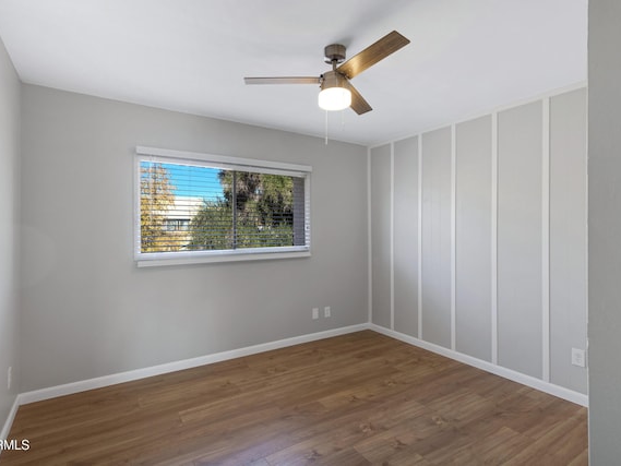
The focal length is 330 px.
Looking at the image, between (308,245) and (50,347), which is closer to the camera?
(50,347)

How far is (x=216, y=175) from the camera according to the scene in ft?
10.8

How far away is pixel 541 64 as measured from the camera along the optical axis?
228 cm

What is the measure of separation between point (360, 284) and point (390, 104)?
224 cm

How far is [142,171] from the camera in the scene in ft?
9.53

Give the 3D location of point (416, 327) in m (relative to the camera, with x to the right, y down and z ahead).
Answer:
(1.19, 1.07, 3.80)

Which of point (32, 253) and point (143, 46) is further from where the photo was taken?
point (32, 253)

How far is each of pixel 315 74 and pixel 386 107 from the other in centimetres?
91

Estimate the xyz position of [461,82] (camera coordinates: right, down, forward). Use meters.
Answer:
(1.13, -1.13, 2.54)

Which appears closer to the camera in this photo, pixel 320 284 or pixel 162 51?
pixel 162 51

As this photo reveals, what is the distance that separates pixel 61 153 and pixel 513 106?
3737mm

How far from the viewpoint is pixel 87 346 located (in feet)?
8.68

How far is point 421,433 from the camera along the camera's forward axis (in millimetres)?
2170

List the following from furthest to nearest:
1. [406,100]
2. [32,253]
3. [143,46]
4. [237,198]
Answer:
[237,198], [406,100], [32,253], [143,46]

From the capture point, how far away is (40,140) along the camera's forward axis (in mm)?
2474

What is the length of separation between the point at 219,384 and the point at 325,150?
274cm

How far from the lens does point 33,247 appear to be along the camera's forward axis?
2.44 metres

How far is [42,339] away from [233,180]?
205cm

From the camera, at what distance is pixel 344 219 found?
4162 millimetres

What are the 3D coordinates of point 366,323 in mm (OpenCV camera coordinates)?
(718, 1174, 4358)

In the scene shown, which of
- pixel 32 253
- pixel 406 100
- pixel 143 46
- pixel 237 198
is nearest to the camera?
pixel 143 46

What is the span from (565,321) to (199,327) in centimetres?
310

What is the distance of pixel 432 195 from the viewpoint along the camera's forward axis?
11.9 feet
